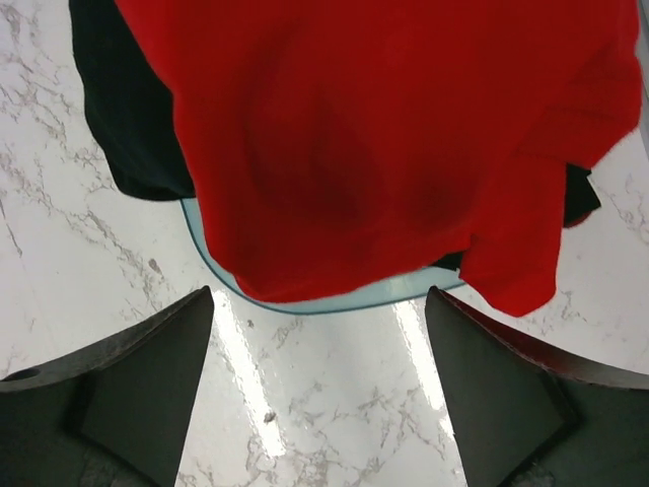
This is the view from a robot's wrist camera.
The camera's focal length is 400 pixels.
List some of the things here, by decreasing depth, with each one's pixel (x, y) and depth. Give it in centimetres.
black cloth: [581, 200], 20.4 cm
black cloth: [129, 110], 14.2 cm
red cloth: [330, 147], 12.6 cm

